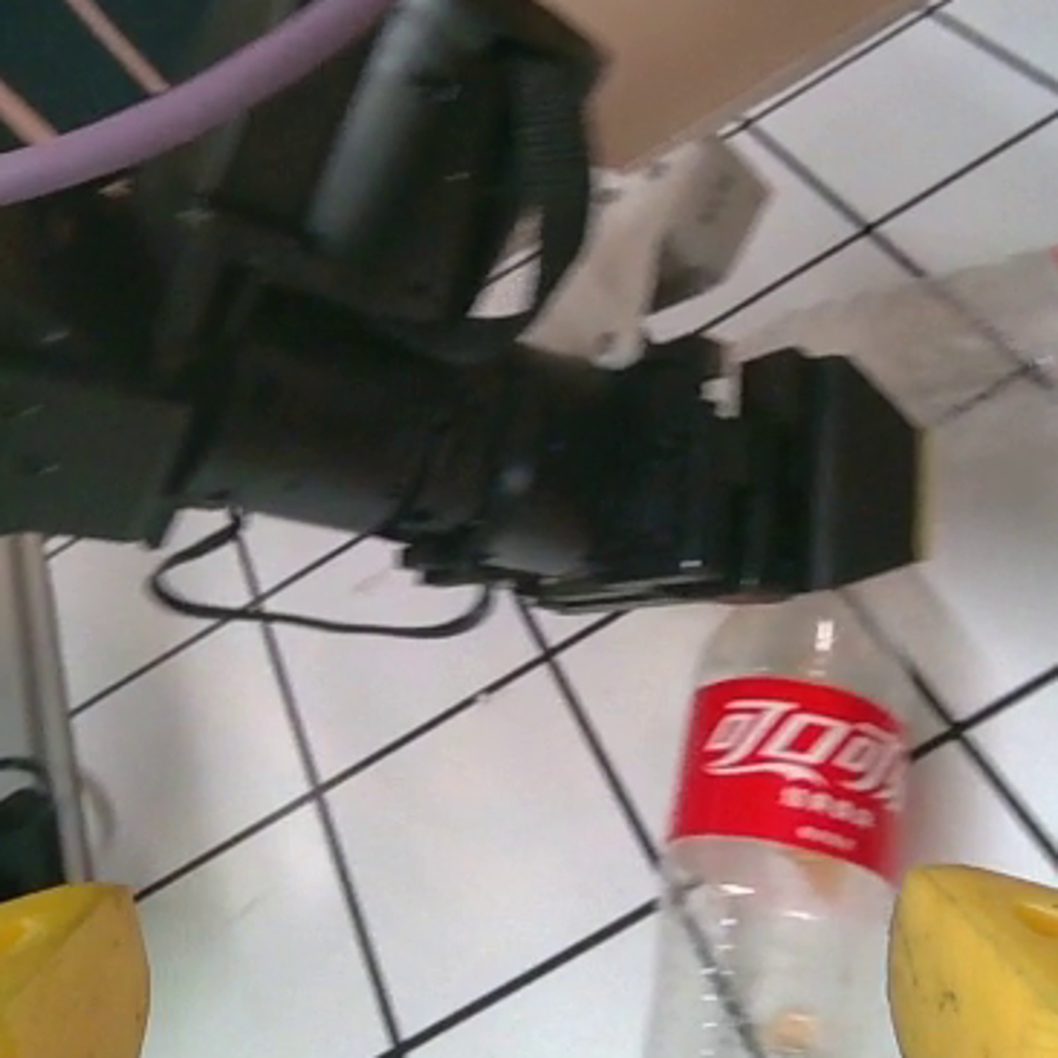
Q: Report the vector from the camera to the red-labelled bottle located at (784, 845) as three numbers in inches, with axes x forward, y left, z up.
A: (11.4, -3.0, -3.3)
Q: Determine the 3D coordinates of the red-orange label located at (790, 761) in the camera frame, defined as x forward, y left, z up, and express them in inches.
A: (11.7, -3.1, -2.6)
